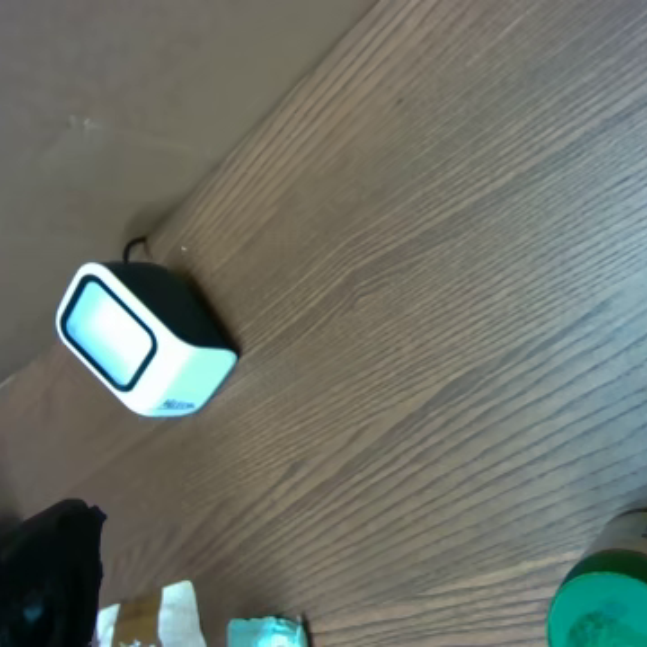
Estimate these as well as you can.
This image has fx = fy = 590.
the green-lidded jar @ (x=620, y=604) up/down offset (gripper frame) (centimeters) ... 13.8 down
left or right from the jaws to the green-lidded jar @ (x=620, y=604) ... right
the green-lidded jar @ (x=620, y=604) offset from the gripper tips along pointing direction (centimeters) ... 10.1
